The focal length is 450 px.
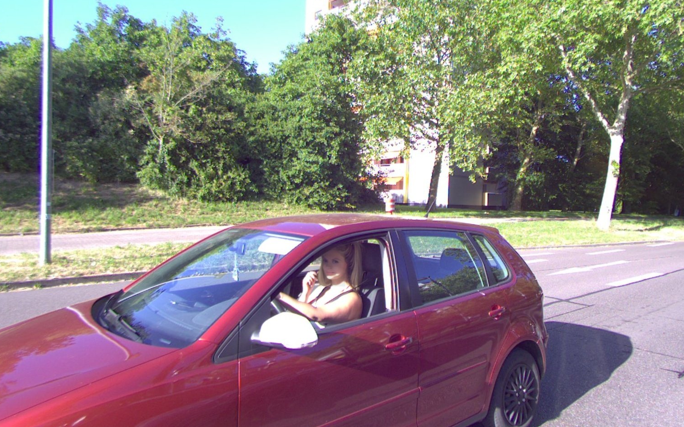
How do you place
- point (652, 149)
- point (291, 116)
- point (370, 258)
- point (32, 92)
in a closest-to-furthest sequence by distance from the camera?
point (370, 258) < point (32, 92) < point (291, 116) < point (652, 149)

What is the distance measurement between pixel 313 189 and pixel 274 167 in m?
2.17

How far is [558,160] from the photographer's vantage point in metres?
39.2

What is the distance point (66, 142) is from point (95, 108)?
1887 mm

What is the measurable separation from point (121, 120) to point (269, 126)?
6.55 meters

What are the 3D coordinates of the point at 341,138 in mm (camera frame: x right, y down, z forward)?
(-50, -3699, 22963)

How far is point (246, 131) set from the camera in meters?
22.0

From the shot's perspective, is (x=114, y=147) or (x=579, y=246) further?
(x=114, y=147)

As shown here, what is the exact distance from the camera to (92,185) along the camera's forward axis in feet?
60.8

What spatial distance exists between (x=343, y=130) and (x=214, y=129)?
669 centimetres

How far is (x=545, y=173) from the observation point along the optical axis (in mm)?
38839

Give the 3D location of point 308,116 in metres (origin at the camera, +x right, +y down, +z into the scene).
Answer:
(-1.73, -4.82, 23.19)

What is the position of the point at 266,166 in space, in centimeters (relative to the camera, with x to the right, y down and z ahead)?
(-371, -226, 2222)

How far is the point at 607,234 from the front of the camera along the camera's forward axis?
19.7 meters

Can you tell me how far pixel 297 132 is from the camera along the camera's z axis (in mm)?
22379

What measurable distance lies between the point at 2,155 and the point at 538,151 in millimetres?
32204

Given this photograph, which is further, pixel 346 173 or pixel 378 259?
pixel 346 173

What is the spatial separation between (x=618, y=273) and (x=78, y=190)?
60.8 feet

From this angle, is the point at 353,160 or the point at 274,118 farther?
the point at 353,160

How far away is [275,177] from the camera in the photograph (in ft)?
71.9

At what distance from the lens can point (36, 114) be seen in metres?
19.0

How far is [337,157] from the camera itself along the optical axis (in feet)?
75.5

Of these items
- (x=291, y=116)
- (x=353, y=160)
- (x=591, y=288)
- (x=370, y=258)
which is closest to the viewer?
(x=370, y=258)
